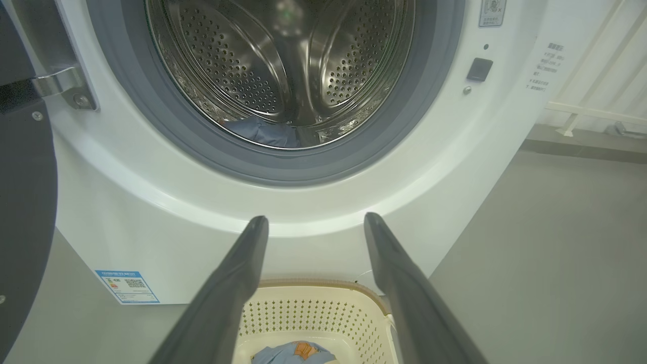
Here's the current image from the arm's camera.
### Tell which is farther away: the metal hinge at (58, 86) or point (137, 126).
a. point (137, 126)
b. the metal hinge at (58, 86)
a

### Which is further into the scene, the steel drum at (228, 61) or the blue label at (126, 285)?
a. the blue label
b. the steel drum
b

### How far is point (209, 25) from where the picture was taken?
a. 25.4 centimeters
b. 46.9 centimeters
b

